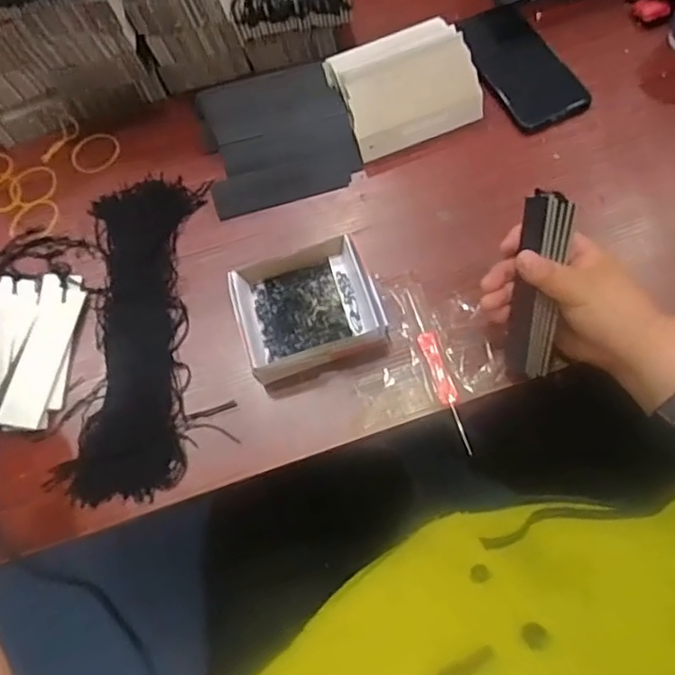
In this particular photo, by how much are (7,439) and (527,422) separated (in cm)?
43.8

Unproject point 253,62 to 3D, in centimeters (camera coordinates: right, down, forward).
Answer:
(-8.9, -29.2, 65.5)

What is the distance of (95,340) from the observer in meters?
0.560

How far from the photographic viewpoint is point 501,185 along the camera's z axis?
1.903 ft

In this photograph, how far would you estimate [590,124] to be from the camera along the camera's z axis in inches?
22.20

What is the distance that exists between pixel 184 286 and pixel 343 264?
5.82 inches

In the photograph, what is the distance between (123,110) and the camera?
686mm

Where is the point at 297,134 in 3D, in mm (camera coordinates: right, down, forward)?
(-38, -197, 598)

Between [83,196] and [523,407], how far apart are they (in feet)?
1.557

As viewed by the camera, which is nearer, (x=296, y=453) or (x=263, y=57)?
(x=296, y=453)

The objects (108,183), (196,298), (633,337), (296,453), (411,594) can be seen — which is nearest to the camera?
(411,594)

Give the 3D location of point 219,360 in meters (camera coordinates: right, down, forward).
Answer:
(-0.099, 0.019, 0.542)

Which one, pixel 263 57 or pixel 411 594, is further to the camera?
pixel 263 57

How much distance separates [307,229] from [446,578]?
1.116 ft

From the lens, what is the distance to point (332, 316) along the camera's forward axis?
0.532m

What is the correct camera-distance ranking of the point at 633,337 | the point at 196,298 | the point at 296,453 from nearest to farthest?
the point at 633,337, the point at 296,453, the point at 196,298

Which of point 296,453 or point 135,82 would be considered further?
point 135,82

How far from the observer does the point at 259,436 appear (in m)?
0.505

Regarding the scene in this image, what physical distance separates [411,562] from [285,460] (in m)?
0.134

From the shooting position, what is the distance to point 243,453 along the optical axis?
1.641 feet

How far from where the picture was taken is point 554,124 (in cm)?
57.5

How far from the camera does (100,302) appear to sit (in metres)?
0.567

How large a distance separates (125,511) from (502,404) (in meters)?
0.323
